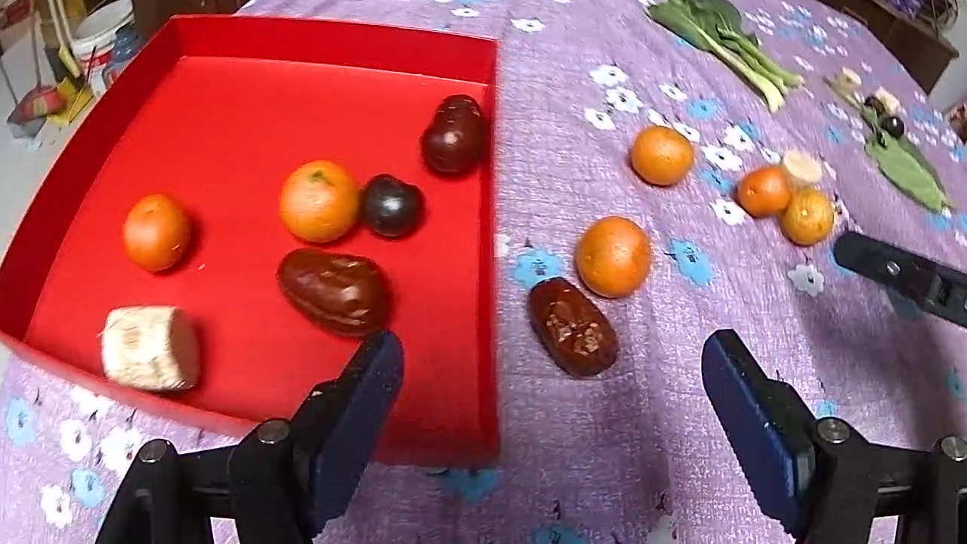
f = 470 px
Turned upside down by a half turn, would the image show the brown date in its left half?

no

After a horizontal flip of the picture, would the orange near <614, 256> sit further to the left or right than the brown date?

left

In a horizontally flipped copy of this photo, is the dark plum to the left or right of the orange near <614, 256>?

right

